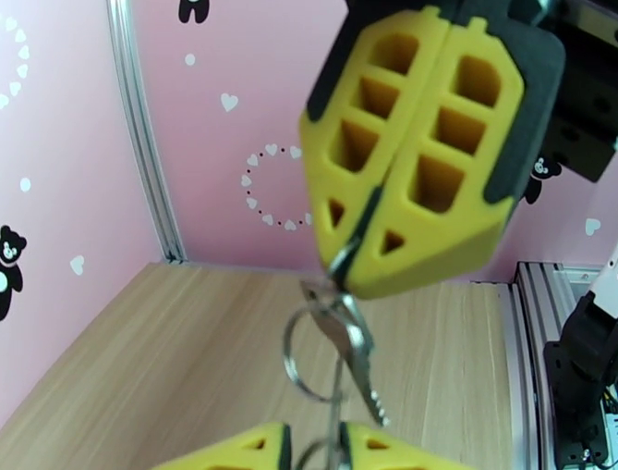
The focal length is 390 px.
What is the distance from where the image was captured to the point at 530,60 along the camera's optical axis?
0.066 m

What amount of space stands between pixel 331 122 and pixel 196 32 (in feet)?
2.209

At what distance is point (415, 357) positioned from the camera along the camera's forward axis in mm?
480

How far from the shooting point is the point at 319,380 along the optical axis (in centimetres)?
46.9

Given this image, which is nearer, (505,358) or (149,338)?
(505,358)

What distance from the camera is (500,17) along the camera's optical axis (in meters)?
0.069

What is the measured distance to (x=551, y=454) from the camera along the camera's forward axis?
0.991ft

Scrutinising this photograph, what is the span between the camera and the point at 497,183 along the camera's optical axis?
0.069 metres

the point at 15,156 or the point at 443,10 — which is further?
the point at 15,156

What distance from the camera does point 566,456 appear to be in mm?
287

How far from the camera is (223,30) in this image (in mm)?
608

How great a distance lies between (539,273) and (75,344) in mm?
835

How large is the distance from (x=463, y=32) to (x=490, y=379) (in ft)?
1.497

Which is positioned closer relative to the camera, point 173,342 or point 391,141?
point 391,141

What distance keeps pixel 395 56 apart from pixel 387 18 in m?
0.010

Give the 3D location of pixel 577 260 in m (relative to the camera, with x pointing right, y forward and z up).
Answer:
(0.505, 0.593, -0.044)

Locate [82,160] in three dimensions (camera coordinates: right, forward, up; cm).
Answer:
(-42.2, 62.0, 14.1)

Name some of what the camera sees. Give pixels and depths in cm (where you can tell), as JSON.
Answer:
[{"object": "small grey metal keys", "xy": [356, 350], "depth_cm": 8.8}, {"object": "keyring", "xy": [289, 360]}]
